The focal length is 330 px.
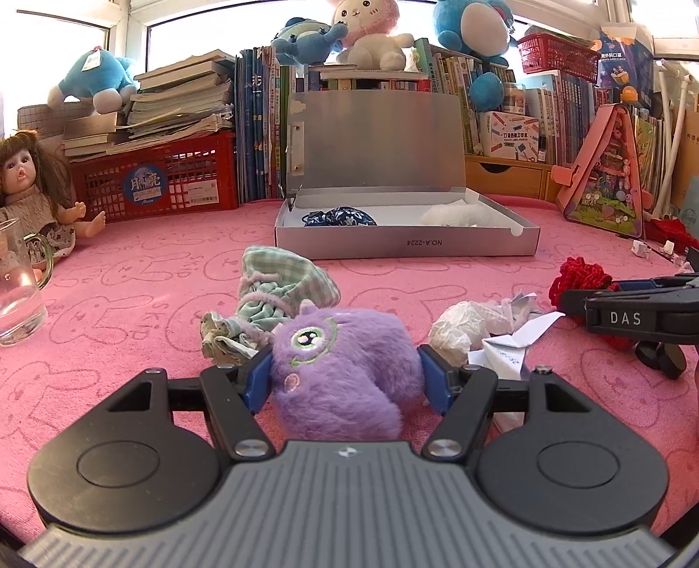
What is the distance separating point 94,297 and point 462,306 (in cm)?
32.8

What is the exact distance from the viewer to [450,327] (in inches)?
6.50

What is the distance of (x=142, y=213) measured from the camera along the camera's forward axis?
534 millimetres

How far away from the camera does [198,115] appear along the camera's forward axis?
45.3 cm

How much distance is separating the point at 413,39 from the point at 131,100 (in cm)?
56.2

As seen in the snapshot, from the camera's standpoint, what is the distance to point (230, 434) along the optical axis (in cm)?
6.4

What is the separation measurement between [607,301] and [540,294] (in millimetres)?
138

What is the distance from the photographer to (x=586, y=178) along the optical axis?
17.92 inches

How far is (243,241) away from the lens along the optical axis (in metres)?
0.381

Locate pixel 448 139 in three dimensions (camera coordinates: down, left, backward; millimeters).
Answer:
(-242, -178, -531)

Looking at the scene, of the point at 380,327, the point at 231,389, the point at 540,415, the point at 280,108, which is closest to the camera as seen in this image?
the point at 540,415

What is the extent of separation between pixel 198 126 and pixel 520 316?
47.2 cm

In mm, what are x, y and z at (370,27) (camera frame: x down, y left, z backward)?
(-507, -43, -531)

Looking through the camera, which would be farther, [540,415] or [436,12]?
[436,12]

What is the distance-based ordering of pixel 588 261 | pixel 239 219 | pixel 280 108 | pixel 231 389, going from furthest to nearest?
pixel 280 108, pixel 239 219, pixel 588 261, pixel 231 389

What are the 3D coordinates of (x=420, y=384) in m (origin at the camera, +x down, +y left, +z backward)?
(0.045, -0.029, -0.126)

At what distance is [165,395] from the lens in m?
0.077

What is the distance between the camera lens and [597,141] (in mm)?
421

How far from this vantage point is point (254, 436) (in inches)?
2.51

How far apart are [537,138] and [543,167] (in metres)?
0.061

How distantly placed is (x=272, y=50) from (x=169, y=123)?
0.716 ft

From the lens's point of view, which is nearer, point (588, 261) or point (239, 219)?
point (588, 261)

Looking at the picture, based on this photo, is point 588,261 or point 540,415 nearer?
point 540,415
